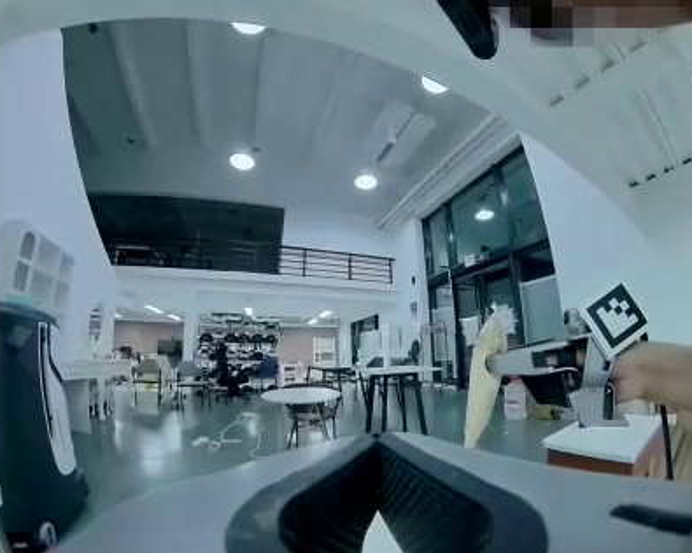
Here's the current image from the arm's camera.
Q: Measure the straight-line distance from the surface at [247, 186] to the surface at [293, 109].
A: ~2.37m
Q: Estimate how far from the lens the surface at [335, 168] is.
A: ~7.14m
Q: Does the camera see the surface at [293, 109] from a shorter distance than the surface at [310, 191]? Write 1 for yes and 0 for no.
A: 1
